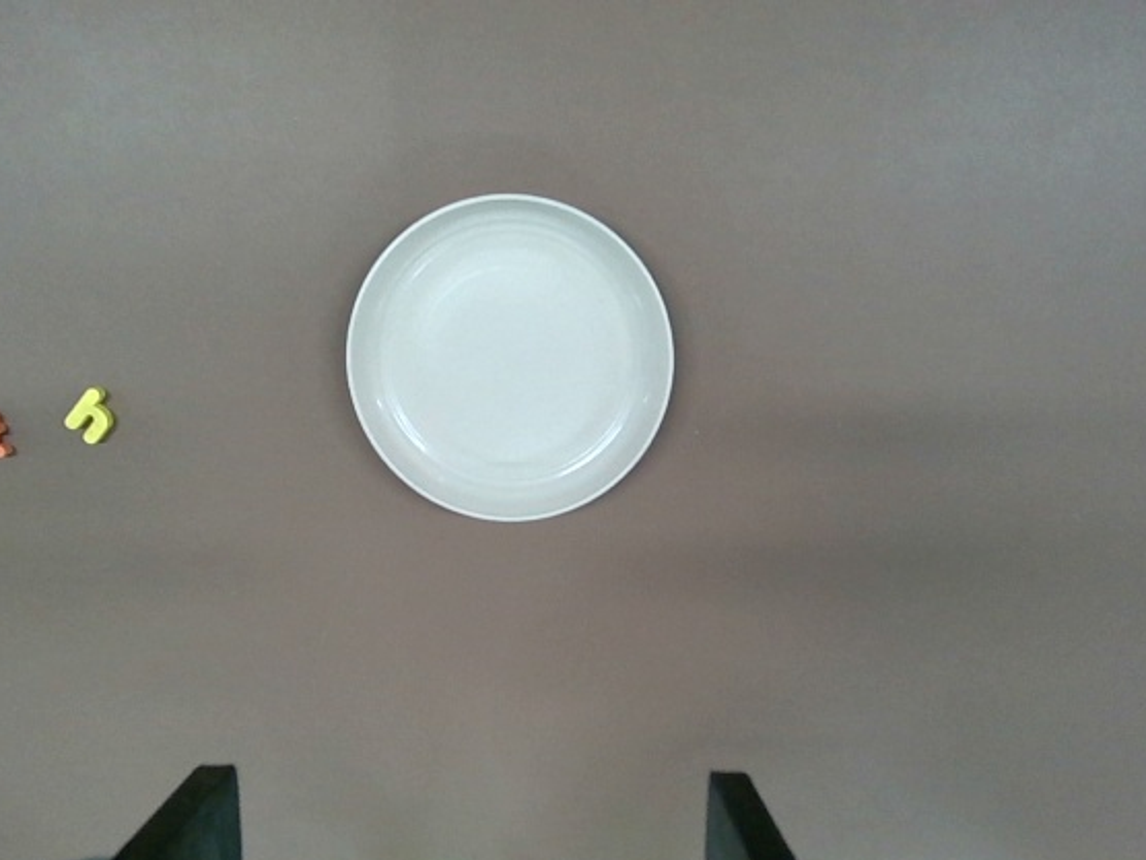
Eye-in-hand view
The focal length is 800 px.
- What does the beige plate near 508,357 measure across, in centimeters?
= 20.1
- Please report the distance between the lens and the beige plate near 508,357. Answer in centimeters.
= 50.3
